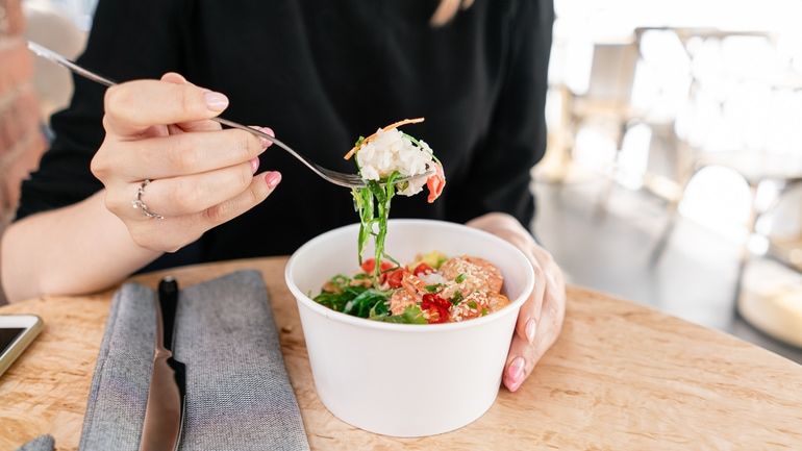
Looking through the camera, the white rice clump is about 0.438 m away.
The estimated width of the white rice clump is 0.041 m.
